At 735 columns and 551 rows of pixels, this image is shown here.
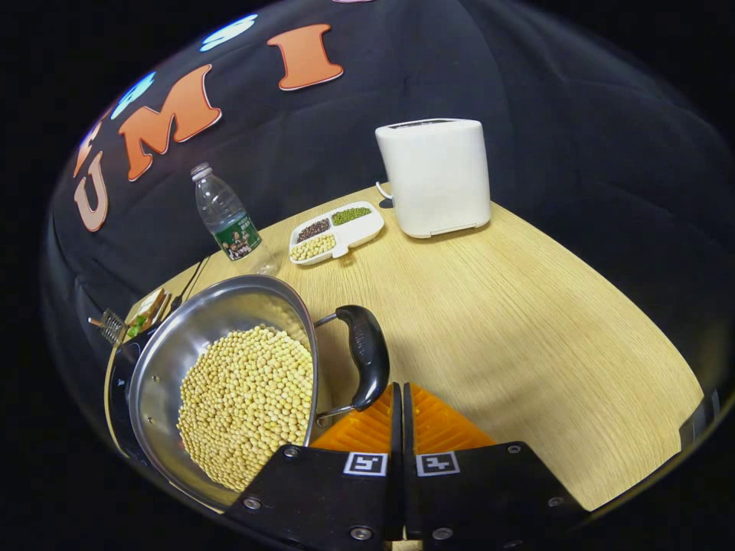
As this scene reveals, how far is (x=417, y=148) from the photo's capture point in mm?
213

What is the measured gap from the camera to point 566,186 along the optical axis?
1.429ft

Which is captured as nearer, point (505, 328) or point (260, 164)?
point (505, 328)

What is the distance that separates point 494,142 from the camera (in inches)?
20.44

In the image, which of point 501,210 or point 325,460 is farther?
point 501,210

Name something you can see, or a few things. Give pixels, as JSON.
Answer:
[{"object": "shiny round steel pot", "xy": [161, 383]}]

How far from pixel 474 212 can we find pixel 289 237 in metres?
0.330

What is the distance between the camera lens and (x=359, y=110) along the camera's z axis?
0.469 m

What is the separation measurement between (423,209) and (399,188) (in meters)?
0.038

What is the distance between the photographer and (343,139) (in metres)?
0.512

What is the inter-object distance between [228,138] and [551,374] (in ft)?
2.417

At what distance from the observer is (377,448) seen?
2.93 inches

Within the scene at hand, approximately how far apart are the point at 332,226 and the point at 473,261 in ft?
0.750

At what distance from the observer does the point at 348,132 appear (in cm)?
50.2

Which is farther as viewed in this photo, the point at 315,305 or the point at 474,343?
the point at 315,305

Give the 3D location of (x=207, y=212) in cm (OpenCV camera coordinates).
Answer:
(-21.3, -9.3, 25.9)

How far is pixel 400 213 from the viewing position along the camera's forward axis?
11.35 inches

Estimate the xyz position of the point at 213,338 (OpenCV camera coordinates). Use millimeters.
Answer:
(-197, 86, 253)
